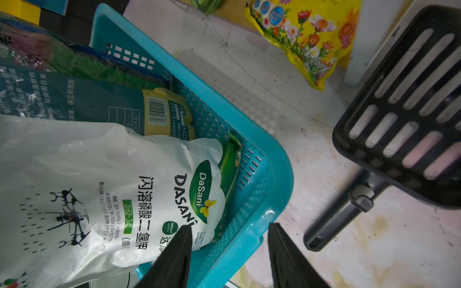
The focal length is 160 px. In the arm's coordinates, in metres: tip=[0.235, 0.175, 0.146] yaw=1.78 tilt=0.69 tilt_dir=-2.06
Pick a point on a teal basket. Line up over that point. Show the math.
Teal basket: pixel (252, 220)
Where the gripper would land: (251, 212)
Offset right in the picture: about 0.001 m
Offset up in the picture: about -0.005 m
Picture right, in the arm's axes = (cos(yaw), sin(yaw)) = (cos(1.78), sin(1.78)) = (-0.208, 0.978)
Picture up, in the arm's axes = (-sin(yaw), cos(yaw)) = (-0.978, -0.208)
Move = offset right * picture right + offset up * picture up = 0.001 * (-0.208, 0.978) + (-0.005) * (-0.978, -0.208) = (0.005, 0.002) m
New position = tip + move = (0.235, 0.175) + (0.005, 0.002) = (0.240, 0.177) m
Length of the move = sqrt(0.005^2 + 0.002^2) = 0.005 m
Lined up before moving (within 0.02 m)? 0.005 < 0.02, so yes
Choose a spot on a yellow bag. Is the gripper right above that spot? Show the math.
Yellow bag: pixel (309, 27)
Where the gripper would land: (251, 212)
Offset right in the picture: about 0.031 m
Offset up in the picture: about 0.142 m
Picture right, in the arm's axes = (cos(yaw), sin(yaw)) = (cos(1.78), sin(1.78)) = (-0.208, 0.978)
Picture up, in the arm's axes = (-sin(yaw), cos(yaw)) = (-0.978, -0.208)
Move = offset right * picture right + offset up * picture up = 0.031 * (-0.208, 0.978) + 0.142 * (-0.978, -0.208) = (-0.145, 0.001) m
New position = tip + move = (0.235, 0.175) + (-0.145, 0.001) = (0.090, 0.176) m
Length of the move = sqrt((-0.145)^2 + 0.001^2) = 0.145 m
Lined up (within 0.02 m)? 0.145 >= 0.02, so no
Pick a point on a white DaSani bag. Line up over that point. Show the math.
White DaSani bag: pixel (101, 189)
Where the gripper would land: (251, 212)
Offset right in the picture: about -0.129 m
Offset up in the picture: about 0.006 m
Picture right, in the arm's axes = (cos(yaw), sin(yaw)) = (cos(1.78), sin(1.78)) = (-0.208, 0.978)
Picture up, in the arm's axes = (-sin(yaw), cos(yaw)) = (-0.978, -0.208)
Move = offset right * picture right + offset up * picture up = -0.129 * (-0.208, 0.978) + 0.006 * (-0.978, -0.208) = (0.021, -0.127) m
New position = tip + move = (0.235, 0.175) + (0.021, -0.127) = (0.256, 0.048) m
Length of the move = sqrt(0.021^2 + (-0.127)^2) = 0.129 m
Lined up before moving (within 0.02 m)? 0.129 >= 0.02, so no
